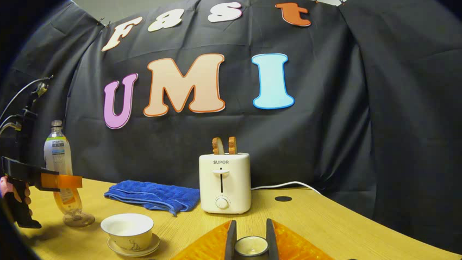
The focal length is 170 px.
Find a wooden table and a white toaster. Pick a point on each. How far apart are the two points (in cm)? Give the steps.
Wooden table: at (340, 241), depth: about 25.2 cm
White toaster: at (224, 184), depth: about 42.7 cm
Gap across the image: about 25.3 cm
Depth gap = 42.7 - 25.2 = 17.5 cm
Straight-line distance = sqrt(gap across the image^2 + depth gap^2) = sqrt(25.3^2 + 17.5^2) = 30.8 cm
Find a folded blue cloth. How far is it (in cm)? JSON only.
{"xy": [153, 195], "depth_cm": 46.7}
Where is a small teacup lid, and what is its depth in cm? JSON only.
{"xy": [252, 247], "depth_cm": 10.7}
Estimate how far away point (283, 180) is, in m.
0.738
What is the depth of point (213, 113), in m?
0.752
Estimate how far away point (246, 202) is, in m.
0.440
